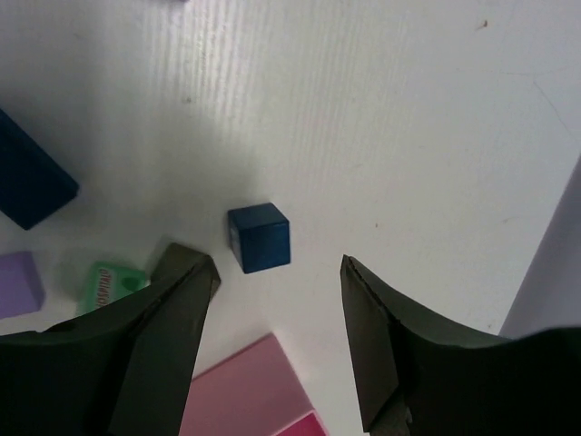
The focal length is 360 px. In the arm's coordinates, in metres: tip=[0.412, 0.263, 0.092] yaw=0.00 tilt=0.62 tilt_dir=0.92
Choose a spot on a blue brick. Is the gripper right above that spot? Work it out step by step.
Blue brick: at (259, 229)
Spot straight below the gripper: (229, 203)
Gap right in the picture ≈ 0.009 m
Gap up in the picture ≈ -0.006 m
Picture right, in the arm's axes = (cos(yaw), sin(yaw)) = (cos(0.00), sin(0.00)) = (1.000, 0.000)
Picture up, in the arm's axes = (-sin(yaw), cos(yaw)) = (0.000, 1.000)
Move = gap right × picture right + gap up × picture up = 0.009 × (1.000, 0.000) + (-0.006) × (0.000, 1.000) = (0.009, -0.006) m
New position = tip + move = (0.412, 0.263) + (0.009, -0.006) = (0.421, 0.257) m
Distance to move = √(0.009² + (-0.006)²) = 0.011 m
Lined up (within 0.02 m)? 0.011 < 0.02, so yes
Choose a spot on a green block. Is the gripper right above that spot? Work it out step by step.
Green block: at (112, 282)
Spot straight below the gripper: (229, 203)
Gap right in the picture ≈ -0.069 m
Gap up in the picture ≈ -0.028 m
Picture right, in the arm's axes = (cos(yaw), sin(yaw)) = (cos(0.00), sin(0.00)) = (1.000, 0.000)
Picture up, in the arm's axes = (-sin(yaw), cos(yaw)) = (0.000, 1.000)
Move = gap right × picture right + gap up × picture up = -0.069 × (1.000, 0.000) + (-0.028) × (0.000, 1.000) = (-0.069, -0.028) m
New position = tip + move = (0.412, 0.263) + (-0.069, -0.028) = (0.343, 0.235) m
Distance to move = √((-0.069)² + (-0.028)²) = 0.074 m
Lined up (within 0.02 m)? 0.074 ≥ 0.02, so no
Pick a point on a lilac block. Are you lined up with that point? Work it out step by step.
Lilac block: at (21, 285)
Spot straight below the gripper: (229, 203)
Gap right in the picture ≈ -0.110 m
Gap up in the picture ≈ -0.024 m
Picture right, in the arm's axes = (cos(yaw), sin(yaw)) = (cos(0.00), sin(0.00)) = (1.000, 0.000)
Picture up, in the arm's axes = (-sin(yaw), cos(yaw)) = (0.000, 1.000)
Move = gap right × picture right + gap up × picture up = -0.110 × (1.000, 0.000) + (-0.024) × (0.000, 1.000) = (-0.110, -0.024) m
New position = tip + move = (0.412, 0.263) + (-0.110, -0.024) = (0.302, 0.239) m
Distance to move = √((-0.110)² + (-0.024)²) = 0.113 m
Lined up (within 0.02 m)? 0.113 ≥ 0.02, so no
